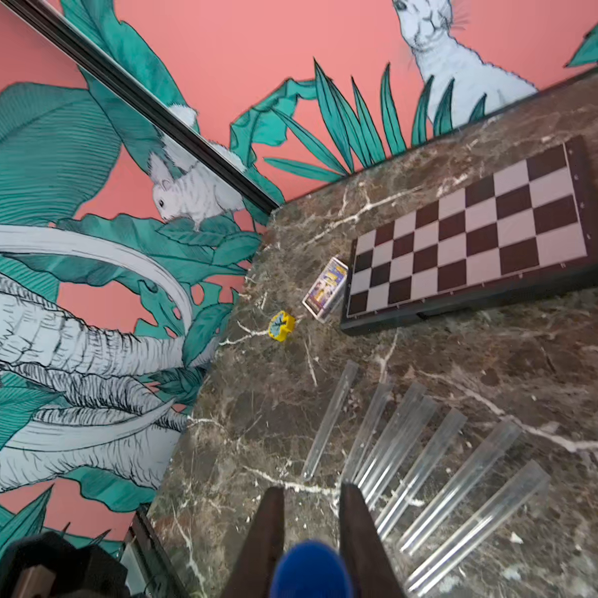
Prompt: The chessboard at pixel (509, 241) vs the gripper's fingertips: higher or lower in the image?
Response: Higher.

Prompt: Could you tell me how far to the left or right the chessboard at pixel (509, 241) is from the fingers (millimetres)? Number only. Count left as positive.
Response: -196

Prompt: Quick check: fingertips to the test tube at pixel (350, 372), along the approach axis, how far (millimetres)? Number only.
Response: 294

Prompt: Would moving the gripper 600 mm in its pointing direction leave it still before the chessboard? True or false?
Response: False.

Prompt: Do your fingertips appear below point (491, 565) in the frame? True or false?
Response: False.

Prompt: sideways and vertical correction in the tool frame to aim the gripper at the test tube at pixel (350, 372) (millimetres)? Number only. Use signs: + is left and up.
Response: -53, -179

